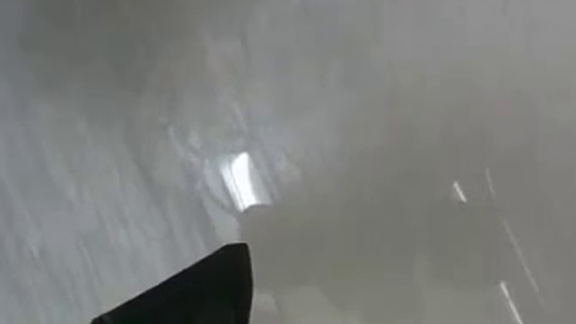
The spot at pixel 97,178 has a depth from the camera of 23.9 cm.
From the lens, the spot at pixel 124,236 is about 23.7 cm away.
Looking through the camera, the spot at pixel 214,155 is about 23.4 cm away.
Seen from the camera, the spot at pixel 418,97 lies at a depth of 22.5 cm.
The distance from the camera to the spot at pixel 421,265 is 22.5 cm.
The spot at pixel 480,136 sits 22.2 cm from the camera.
